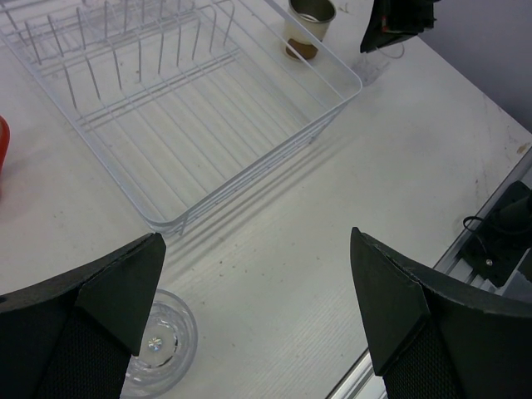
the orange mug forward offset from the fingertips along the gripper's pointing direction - 0.196 m
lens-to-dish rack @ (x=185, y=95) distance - 0.475 m
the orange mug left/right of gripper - left
